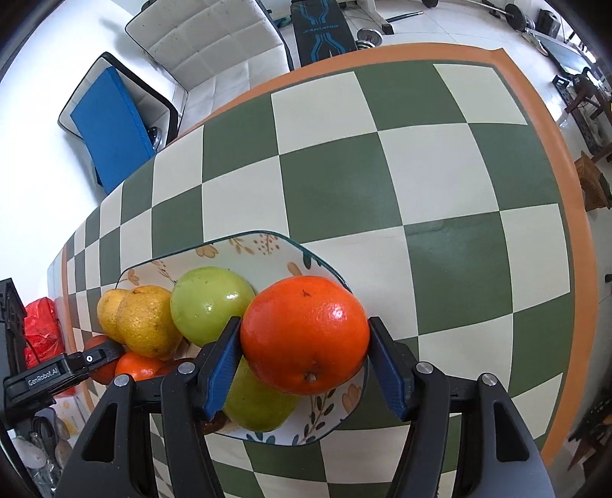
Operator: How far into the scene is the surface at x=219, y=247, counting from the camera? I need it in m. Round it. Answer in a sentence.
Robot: The camera is separated from the surface at x=219, y=247 by 0.16 m.
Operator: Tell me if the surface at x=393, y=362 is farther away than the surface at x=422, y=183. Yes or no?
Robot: No
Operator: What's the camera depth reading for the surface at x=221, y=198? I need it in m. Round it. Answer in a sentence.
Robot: Along the camera's viewing axis, the surface at x=221, y=198 is 0.19 m out.
